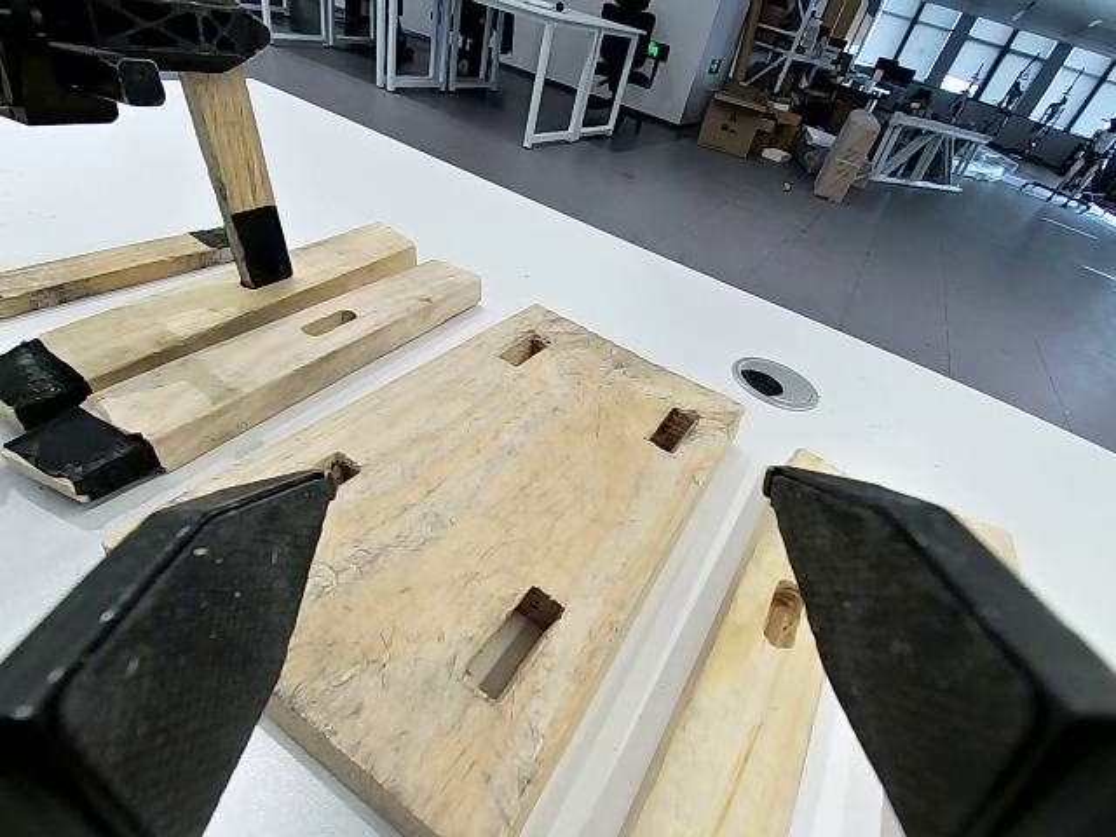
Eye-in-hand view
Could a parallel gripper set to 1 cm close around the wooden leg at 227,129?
no

